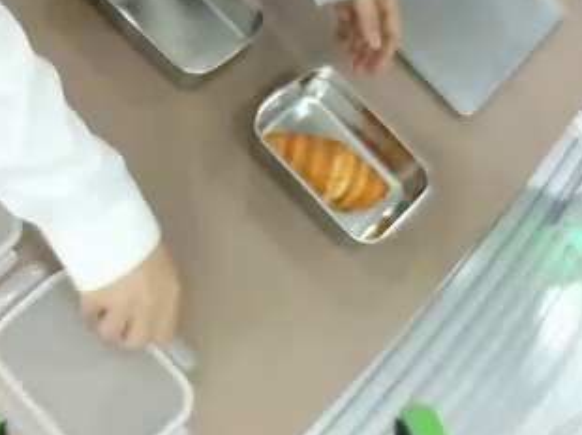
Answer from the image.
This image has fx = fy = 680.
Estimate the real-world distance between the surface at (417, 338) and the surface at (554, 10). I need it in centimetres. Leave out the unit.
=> 53.2
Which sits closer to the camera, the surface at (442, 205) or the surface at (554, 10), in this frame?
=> surface at (442, 205)
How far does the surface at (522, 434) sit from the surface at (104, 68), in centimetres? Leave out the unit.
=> 72.7
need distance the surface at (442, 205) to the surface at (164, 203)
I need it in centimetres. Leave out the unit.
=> 32.3
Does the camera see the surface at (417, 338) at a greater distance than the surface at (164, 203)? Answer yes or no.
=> Yes.
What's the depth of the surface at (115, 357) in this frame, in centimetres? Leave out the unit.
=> 62.9
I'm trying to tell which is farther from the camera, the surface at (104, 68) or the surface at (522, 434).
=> surface at (522, 434)
